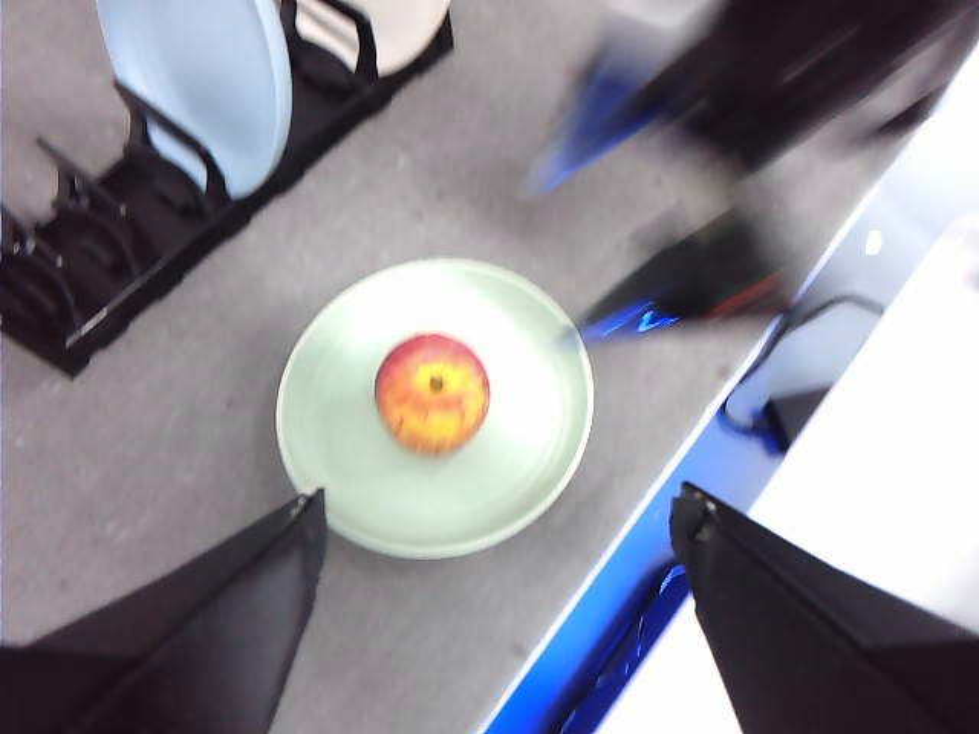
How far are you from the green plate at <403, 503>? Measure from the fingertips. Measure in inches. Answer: Roughly 12.3 inches.
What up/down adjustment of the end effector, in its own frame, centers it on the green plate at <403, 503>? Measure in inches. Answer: Down: 6.3 inches.
